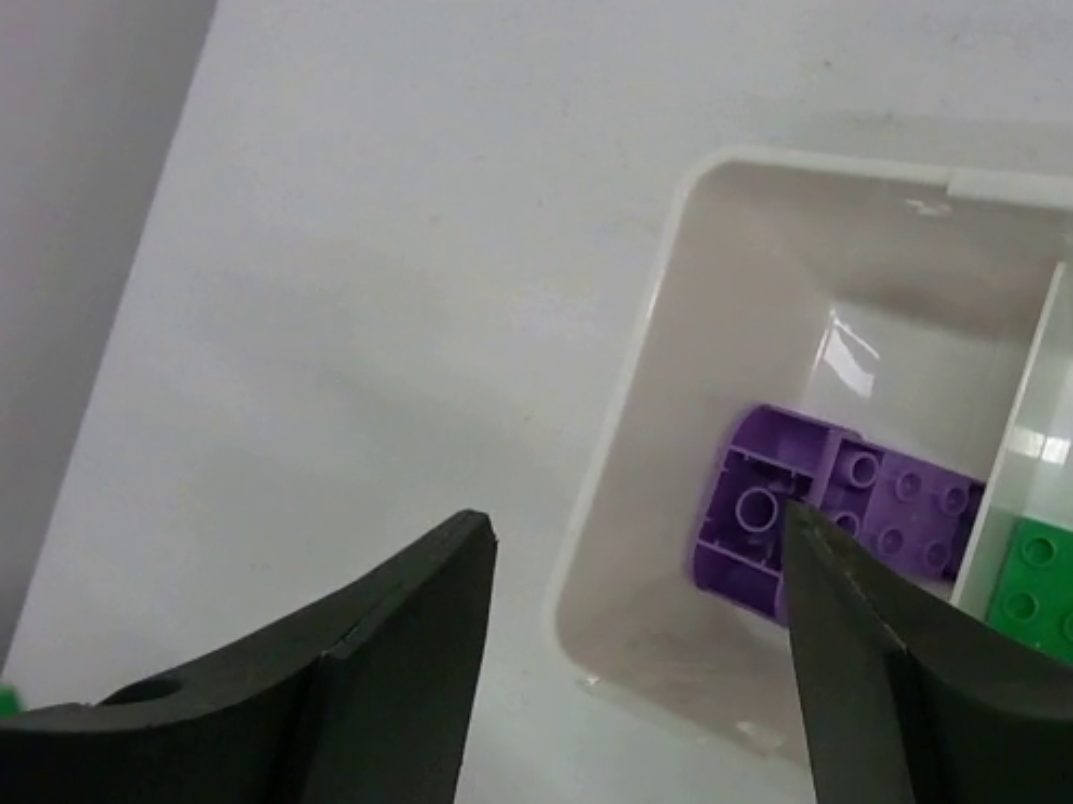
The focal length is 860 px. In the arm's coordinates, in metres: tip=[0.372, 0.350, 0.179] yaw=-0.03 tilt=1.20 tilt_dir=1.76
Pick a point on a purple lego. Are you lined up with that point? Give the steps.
Purple lego: pixel (909, 506)
Where the gripper would land if lowered vertically: (875, 579)
Gap right in the image ≈ 0.022 m
Gap up in the image ≈ 0.016 m
Image right, in the arm's axes = (cos(yaw), sin(yaw)) = (cos(-0.03), sin(-0.03)) = (1.000, -0.030)
Image up, in the arm's axes = (-sin(yaw), cos(yaw)) = (0.030, 1.000)
Move = gap right × image right + gap up × image up = 0.022 × (1.000, -0.030) + 0.016 × (0.030, 1.000) = (0.022, 0.015) m
Goal = tip + move = (0.372, 0.350) + (0.022, 0.015) = (0.394, 0.365) m
Length of the move = √(0.022² + 0.015²) = 0.027 m
Lined up (within 0.02 m)? 0.027 ≥ 0.02, so no
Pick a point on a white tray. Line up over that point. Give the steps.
White tray: pixel (996, 323)
Where the gripper would land if lowered vertically: (875, 579)
Gap right in the image ≈ 0.047 m
Gap up in the image ≈ 0.074 m
Image right, in the arm's axes = (cos(yaw), sin(yaw)) = (cos(-0.03), sin(-0.03)) = (1.000, -0.030)
Image up, in the arm's axes = (-sin(yaw), cos(yaw)) = (0.030, 1.000)
Move = gap right × image right + gap up × image up = 0.047 × (1.000, -0.030) + 0.074 × (0.030, 1.000) = (0.049, 0.073) m
Goal = tip + move = (0.372, 0.350) + (0.049, 0.073) = (0.421, 0.423) m
Length of the move = √(0.049² + 0.073²) = 0.088 m
Lined up already (within 0.02 m)? 0.088 ≥ 0.02, so no
